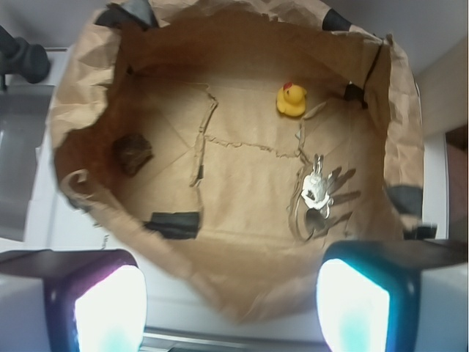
Input: Relative position in the image: is the paper bag at [193, 83] right or left of the yellow rubber duck?
(A) left
(B) right
Output: (A)
Input: Is the yellow rubber duck too wide for fingers limited to a 0.012 m opening?
(A) No
(B) Yes
Output: (B)
